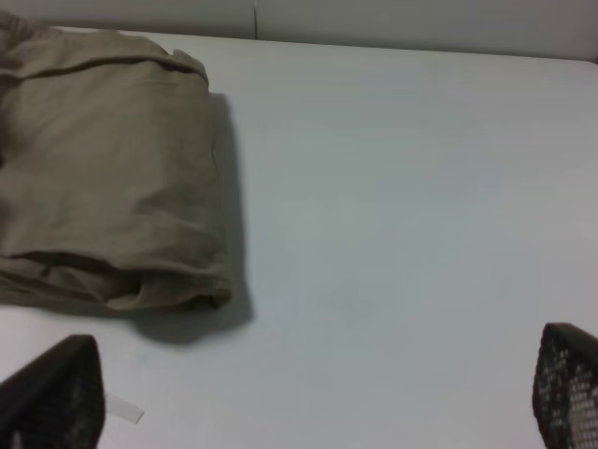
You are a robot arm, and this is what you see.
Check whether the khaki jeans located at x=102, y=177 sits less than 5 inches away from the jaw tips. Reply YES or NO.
NO

